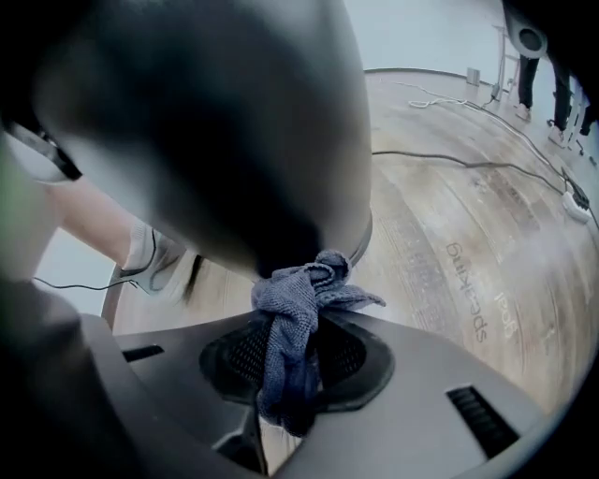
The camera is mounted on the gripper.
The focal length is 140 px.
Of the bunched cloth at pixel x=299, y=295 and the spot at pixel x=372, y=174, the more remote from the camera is the spot at pixel x=372, y=174.
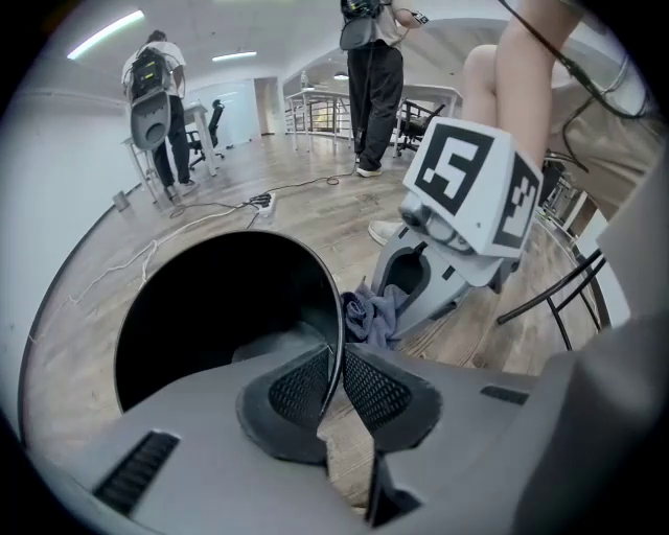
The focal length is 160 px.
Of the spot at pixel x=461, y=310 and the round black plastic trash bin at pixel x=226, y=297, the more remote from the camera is the spot at pixel x=461, y=310.
